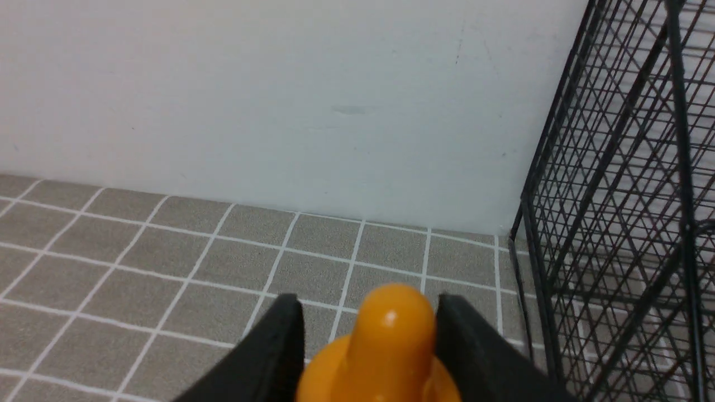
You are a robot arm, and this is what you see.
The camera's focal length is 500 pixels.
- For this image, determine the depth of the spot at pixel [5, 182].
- 36.6 centimetres
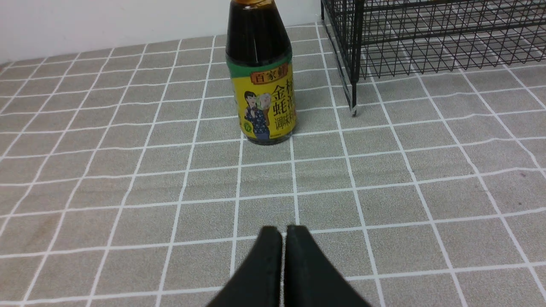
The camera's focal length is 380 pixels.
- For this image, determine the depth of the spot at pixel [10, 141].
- 40.6 centimetres
